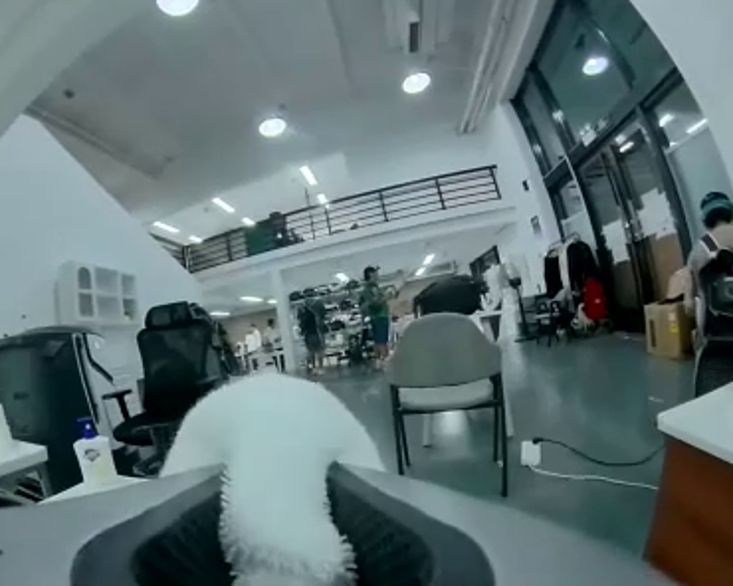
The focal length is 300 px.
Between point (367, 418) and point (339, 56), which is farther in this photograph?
point (339, 56)

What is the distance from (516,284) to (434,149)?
345.9 centimetres

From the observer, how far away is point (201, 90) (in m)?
4.637

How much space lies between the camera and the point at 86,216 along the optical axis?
8.225ft

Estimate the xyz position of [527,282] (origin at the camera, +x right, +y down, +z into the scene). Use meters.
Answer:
(3.308, -0.249, 6.063)

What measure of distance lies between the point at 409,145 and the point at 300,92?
269.1 cm

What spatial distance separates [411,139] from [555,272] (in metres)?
4.253

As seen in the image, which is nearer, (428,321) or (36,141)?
(428,321)

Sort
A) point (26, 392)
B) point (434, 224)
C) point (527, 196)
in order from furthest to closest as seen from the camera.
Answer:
point (434, 224) > point (527, 196) > point (26, 392)

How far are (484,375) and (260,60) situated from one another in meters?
6.096

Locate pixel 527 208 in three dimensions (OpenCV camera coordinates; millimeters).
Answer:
(3213, -1648, 5778)

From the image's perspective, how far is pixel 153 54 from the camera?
11.356 ft

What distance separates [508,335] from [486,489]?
17.796 ft

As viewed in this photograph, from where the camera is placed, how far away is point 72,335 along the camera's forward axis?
46.08 inches

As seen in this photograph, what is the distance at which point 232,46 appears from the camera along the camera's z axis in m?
4.016

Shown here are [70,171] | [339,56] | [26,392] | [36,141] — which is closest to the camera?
[26,392]

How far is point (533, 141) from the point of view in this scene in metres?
5.413

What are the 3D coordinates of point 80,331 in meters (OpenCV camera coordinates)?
(-1.673, 0.208, 1.241)

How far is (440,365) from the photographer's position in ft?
3.761

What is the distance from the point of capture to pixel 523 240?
6179mm

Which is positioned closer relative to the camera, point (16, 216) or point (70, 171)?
point (16, 216)

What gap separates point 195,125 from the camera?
5.415m

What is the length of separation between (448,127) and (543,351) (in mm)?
5517
